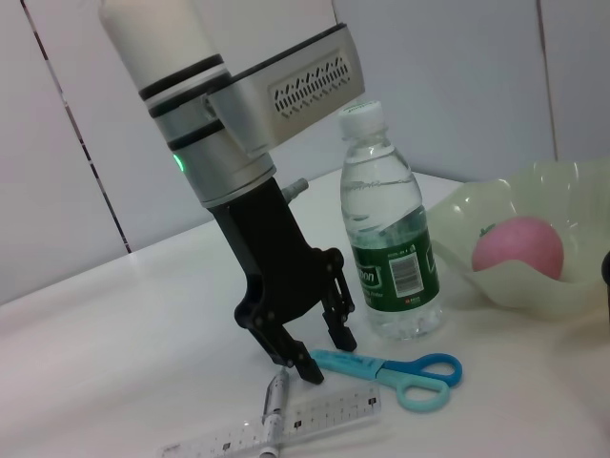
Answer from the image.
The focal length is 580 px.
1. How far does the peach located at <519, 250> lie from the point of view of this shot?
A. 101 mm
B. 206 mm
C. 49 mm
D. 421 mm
D
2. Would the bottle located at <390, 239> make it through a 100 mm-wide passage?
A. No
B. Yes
B
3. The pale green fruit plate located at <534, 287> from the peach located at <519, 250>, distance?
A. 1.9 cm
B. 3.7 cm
B
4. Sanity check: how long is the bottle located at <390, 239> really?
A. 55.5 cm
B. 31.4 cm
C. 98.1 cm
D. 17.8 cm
D
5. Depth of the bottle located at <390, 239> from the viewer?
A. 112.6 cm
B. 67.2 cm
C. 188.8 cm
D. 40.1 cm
D
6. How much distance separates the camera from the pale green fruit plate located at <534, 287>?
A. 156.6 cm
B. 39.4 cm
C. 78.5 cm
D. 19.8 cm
B
